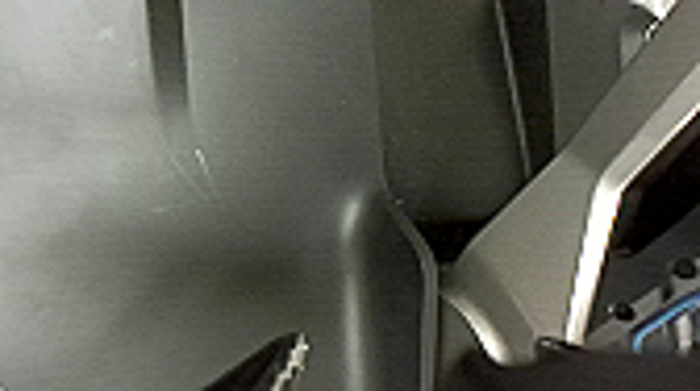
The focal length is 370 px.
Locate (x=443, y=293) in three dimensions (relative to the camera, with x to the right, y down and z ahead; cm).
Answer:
(5.9, 5.2, 22.1)

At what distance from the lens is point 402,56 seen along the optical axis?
309mm

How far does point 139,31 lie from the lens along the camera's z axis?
0.601ft

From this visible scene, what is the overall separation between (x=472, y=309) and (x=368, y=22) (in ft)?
0.64

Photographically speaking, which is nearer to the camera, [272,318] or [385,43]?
[272,318]

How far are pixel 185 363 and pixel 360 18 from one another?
0.23 m

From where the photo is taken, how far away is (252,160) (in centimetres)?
21.3

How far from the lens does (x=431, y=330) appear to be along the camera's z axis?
0.22 metres

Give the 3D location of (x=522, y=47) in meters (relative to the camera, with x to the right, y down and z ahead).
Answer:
(0.169, -0.151, 0.353)

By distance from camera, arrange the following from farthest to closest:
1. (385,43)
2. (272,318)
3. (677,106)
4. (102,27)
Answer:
(385,43) > (272,318) > (102,27) > (677,106)

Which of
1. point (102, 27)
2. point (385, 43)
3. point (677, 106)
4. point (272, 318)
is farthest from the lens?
point (385, 43)

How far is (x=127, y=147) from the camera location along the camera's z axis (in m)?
0.18

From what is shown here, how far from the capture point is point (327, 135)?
23.5 centimetres

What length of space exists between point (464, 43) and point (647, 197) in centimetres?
22.2

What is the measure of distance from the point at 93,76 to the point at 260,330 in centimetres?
15.5

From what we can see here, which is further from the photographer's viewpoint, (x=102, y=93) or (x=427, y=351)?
(x=427, y=351)

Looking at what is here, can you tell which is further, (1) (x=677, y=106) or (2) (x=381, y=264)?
(2) (x=381, y=264)

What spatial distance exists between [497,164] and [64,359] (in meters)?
0.34

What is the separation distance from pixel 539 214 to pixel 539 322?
53mm

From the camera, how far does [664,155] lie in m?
0.16

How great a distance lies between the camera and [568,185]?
0.18 m

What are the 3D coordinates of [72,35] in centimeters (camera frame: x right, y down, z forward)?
(-12.5, -7.9, 17.1)

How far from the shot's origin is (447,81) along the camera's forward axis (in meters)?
0.33
